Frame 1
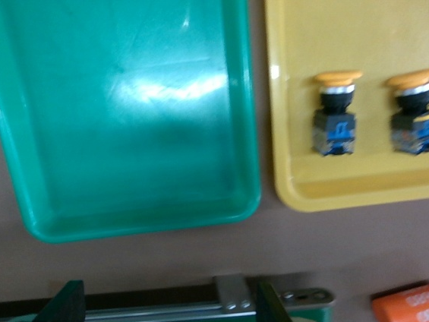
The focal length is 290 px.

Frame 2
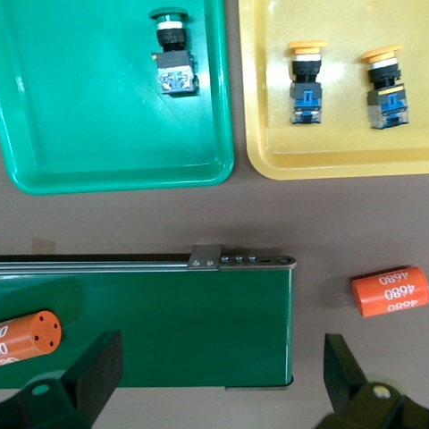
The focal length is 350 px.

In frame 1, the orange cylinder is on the right.
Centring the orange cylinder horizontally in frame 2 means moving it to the right.
